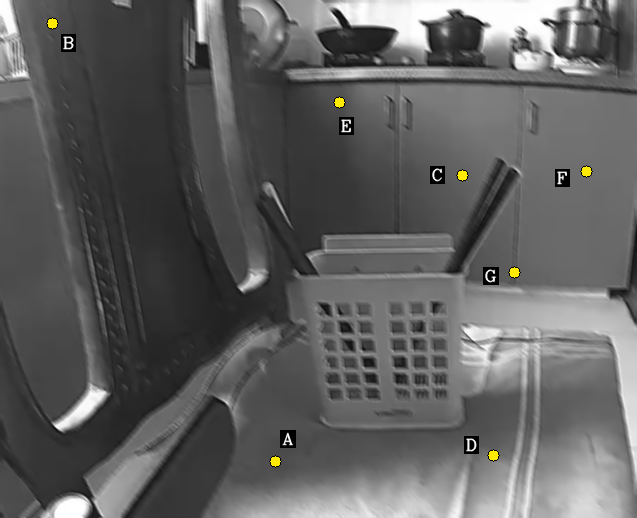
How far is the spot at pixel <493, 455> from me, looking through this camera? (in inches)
16.2
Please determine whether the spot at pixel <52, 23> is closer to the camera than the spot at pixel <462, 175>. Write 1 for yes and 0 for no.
1
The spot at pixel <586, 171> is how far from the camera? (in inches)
61.6
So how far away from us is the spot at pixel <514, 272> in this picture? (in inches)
69.7
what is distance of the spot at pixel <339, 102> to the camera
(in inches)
70.8
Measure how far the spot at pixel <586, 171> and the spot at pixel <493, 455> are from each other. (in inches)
57.1
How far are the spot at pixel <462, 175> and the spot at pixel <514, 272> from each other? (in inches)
15.7
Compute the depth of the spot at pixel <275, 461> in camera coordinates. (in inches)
17.5
